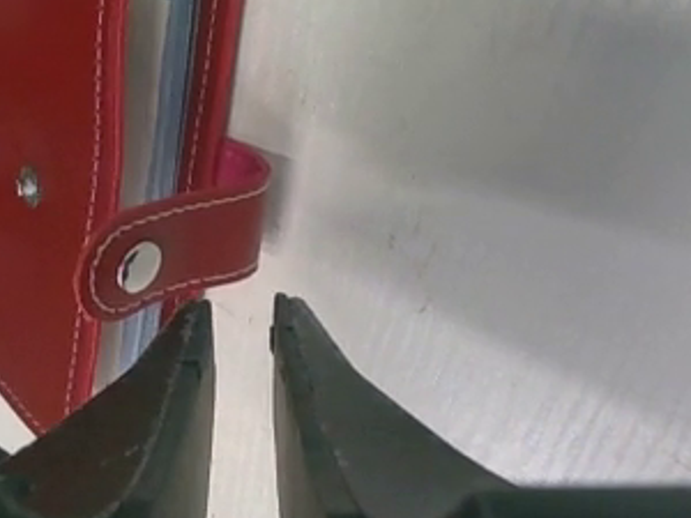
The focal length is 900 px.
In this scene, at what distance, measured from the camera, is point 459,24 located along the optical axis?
0.152 m

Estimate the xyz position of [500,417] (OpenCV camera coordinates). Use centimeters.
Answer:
(2.9, 3.0, 17.6)

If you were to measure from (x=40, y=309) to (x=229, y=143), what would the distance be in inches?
2.04

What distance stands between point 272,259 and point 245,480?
5.9cm

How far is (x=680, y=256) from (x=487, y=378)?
0.043 metres

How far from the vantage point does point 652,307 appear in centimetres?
15.5

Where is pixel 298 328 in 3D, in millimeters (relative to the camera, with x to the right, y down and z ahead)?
(-7, 9, 125)

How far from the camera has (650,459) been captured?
0.166 meters

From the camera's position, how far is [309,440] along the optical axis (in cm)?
8.9

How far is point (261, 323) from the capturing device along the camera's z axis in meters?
0.193

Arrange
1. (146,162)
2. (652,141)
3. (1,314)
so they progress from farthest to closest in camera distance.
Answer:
(1,314) → (146,162) → (652,141)

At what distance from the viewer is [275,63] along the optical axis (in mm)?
170

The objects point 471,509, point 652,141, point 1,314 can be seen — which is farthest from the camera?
point 1,314

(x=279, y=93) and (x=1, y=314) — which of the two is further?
(x=1, y=314)

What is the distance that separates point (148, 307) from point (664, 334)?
9.5cm

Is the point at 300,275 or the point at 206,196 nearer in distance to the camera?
the point at 206,196

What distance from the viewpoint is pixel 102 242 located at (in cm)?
15.0

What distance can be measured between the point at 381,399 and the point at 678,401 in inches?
3.08

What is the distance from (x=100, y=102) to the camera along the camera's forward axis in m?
0.152

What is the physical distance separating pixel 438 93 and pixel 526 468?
0.074 metres

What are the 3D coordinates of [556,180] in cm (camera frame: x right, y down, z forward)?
(3.5, -1.3, 15.4)

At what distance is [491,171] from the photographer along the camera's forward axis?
0.521 feet

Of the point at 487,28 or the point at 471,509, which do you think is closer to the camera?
the point at 471,509
